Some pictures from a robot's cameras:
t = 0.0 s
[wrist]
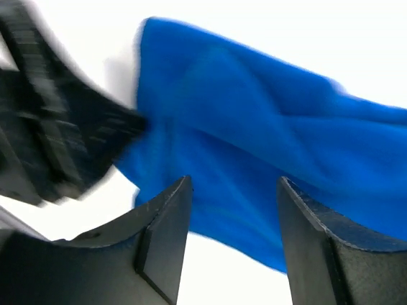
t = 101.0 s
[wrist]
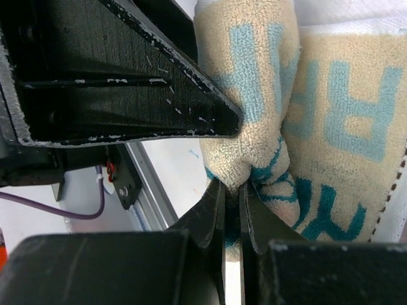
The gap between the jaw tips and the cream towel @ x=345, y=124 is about 6.5 cm.
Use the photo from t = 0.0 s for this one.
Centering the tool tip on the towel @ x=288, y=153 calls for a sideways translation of 3.7 cm to the right.
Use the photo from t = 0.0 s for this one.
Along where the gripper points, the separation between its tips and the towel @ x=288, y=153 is 4.0 cm.
